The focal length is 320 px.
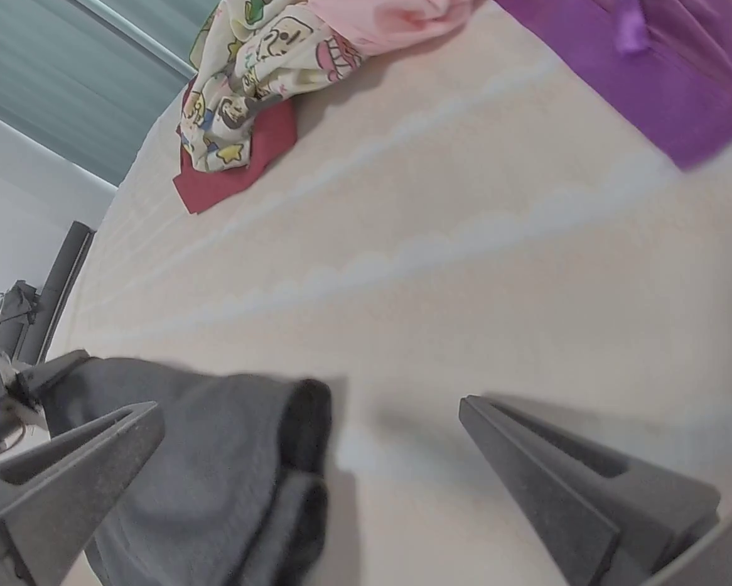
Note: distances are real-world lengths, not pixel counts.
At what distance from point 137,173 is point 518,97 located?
118.0 centimetres

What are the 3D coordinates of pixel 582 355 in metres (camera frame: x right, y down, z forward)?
(0.066, 0.020, 0.092)

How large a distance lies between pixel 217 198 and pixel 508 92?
0.866ft

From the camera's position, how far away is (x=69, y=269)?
1.836m

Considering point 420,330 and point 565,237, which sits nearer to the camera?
point 565,237

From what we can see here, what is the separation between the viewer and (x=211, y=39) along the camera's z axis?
19.3cm

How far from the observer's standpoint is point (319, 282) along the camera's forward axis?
0.172 m

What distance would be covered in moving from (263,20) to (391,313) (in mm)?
238

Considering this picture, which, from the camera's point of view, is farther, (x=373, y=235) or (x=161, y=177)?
(x=161, y=177)

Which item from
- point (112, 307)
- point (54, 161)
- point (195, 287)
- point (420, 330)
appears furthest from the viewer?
point (54, 161)

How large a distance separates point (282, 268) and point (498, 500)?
160 mm

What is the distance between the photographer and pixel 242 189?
0.875ft

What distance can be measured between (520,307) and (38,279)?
2.993m

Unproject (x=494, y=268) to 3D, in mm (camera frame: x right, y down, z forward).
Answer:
(47, -8, 118)

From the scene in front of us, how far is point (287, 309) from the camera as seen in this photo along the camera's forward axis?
17.9 cm

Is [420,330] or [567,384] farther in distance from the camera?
[420,330]

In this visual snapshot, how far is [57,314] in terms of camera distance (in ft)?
5.638

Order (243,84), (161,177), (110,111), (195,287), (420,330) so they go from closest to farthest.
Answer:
(420,330), (243,84), (195,287), (161,177), (110,111)

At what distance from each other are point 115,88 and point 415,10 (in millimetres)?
2196

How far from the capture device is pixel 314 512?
11.2 cm

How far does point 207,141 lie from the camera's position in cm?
22.7

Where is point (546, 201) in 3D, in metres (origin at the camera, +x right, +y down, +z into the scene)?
(0.068, -0.031, 0.113)

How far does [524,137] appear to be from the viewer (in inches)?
4.89
